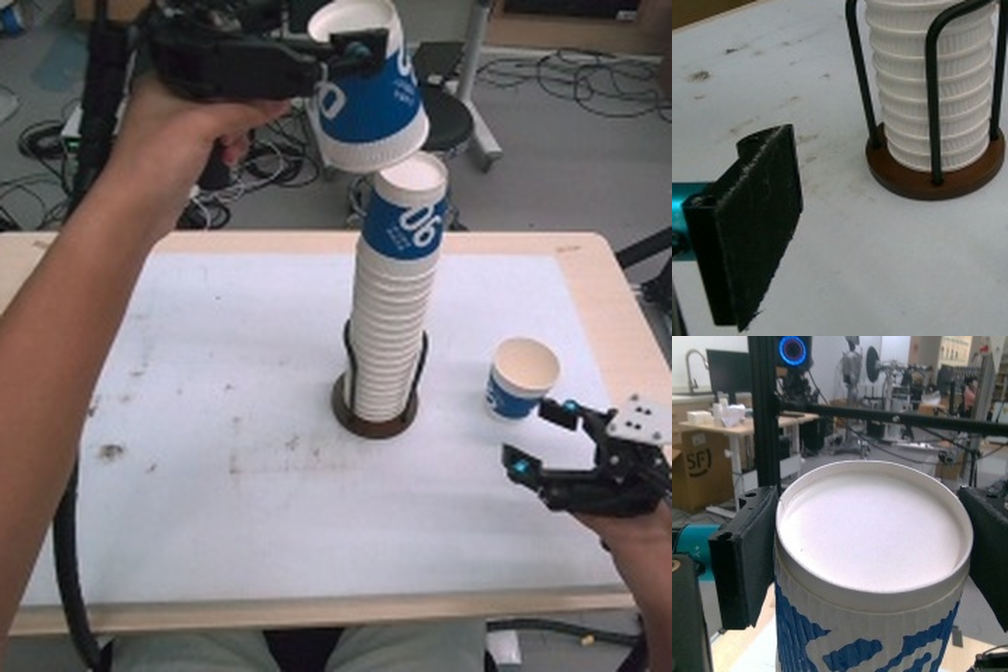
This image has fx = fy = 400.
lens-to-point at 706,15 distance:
1.97 m
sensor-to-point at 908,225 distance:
0.26 m
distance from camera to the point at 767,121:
0.39 m
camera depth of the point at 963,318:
0.20 m
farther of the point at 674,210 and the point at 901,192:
the point at 901,192
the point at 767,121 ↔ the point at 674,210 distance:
0.31 m
